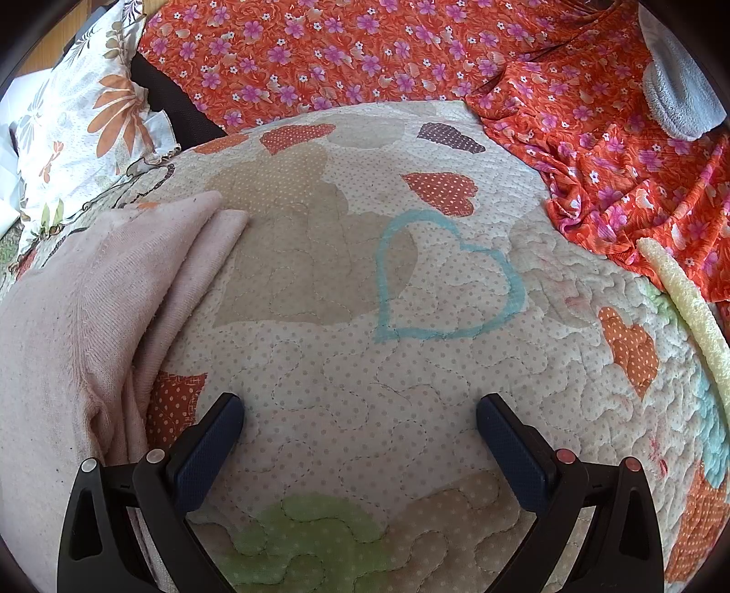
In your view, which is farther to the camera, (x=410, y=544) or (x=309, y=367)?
(x=309, y=367)

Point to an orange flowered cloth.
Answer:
(411,59)

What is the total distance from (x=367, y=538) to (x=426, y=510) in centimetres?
2.3

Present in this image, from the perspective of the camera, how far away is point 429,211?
175 millimetres

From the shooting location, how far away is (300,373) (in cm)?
11.6

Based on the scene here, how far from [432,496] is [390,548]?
0.083 feet

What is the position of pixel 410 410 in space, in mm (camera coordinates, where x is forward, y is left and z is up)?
(106, -20, -38)

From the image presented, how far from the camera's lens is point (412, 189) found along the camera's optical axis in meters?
0.190

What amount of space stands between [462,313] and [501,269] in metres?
0.042

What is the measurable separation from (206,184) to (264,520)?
258 millimetres

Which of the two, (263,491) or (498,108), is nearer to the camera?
(263,491)

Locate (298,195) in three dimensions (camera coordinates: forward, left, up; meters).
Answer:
(0.188, 0.046, 0.087)

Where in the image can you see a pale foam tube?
[689, 301]

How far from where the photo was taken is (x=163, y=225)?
0.132 m

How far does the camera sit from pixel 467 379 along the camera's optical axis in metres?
0.112

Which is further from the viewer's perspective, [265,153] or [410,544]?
[265,153]

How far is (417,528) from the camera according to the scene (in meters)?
0.077

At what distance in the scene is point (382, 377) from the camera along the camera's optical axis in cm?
11.5

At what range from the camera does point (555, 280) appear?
0.139 metres
